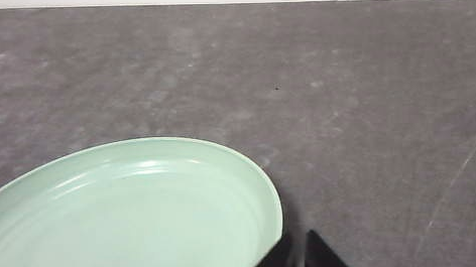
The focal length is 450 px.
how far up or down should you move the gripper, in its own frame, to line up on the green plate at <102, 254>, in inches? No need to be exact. Down by 4 inches
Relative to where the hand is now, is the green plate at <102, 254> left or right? Left
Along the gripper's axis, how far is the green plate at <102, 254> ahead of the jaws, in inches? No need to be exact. 5 inches
